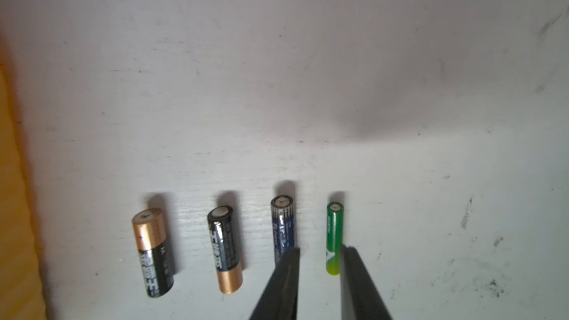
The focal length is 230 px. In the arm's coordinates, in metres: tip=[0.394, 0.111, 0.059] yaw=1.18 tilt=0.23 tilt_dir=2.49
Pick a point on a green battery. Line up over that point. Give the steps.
Green battery: pixel (333, 237)
Where the gripper would land: (312, 196)
Error right in the picture ≈ 0.012 m
Error up in the picture ≈ -0.022 m
Picture right, in the arm's axes = (cos(yaw), sin(yaw)) = (cos(1.18), sin(1.18)) = (0.381, 0.925)
Picture up, in the arm's axes = (-sin(yaw), cos(yaw)) = (-0.925, 0.381)
Move = error right × picture right + error up × picture up = 0.012 × (0.381, 0.925) + (-0.022) × (-0.925, 0.381) = (0.025, 0.003) m
Goal = tip + move = (0.394, 0.111) + (0.025, 0.003) = (0.419, 0.114) m
Length of the move = √(0.025² + 0.003²) = 0.025 m
Lined up before moving (within 0.02 m)? 0.025 ≥ 0.02, so no
